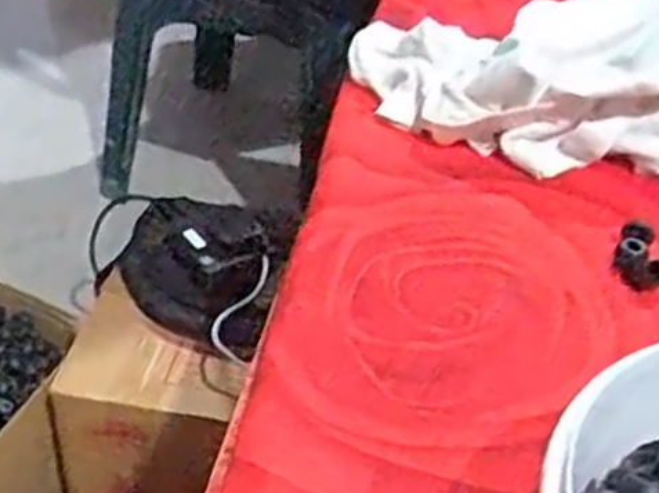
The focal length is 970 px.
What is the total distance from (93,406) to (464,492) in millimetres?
477

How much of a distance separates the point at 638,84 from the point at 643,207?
6.5cm

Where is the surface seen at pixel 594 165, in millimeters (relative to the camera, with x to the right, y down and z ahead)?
(140, -43, 513)

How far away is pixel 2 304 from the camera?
0.859 m

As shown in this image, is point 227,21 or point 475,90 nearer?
point 475,90

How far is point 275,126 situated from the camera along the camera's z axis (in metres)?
1.310

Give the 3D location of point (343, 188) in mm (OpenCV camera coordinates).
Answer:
(7, -29, 482)

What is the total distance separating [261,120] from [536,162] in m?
0.824

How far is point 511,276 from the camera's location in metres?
0.441

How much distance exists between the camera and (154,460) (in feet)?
2.558

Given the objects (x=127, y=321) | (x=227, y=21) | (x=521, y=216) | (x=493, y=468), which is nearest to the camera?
(x=493, y=468)

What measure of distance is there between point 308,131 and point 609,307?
887mm

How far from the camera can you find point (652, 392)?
0.305 m

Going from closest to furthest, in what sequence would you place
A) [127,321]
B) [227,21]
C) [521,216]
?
[521,216] → [127,321] → [227,21]

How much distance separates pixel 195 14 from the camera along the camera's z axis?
3.898 ft

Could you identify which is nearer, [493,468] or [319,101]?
[493,468]

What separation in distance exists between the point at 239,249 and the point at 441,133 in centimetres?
36.1

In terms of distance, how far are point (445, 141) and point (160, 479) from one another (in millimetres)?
414

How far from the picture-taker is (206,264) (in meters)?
0.853

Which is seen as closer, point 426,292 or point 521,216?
point 426,292

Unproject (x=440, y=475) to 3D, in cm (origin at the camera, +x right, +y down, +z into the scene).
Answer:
(4.0, 8.4, 35.1)

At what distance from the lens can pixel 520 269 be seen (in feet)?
1.465

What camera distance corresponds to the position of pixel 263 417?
367 millimetres
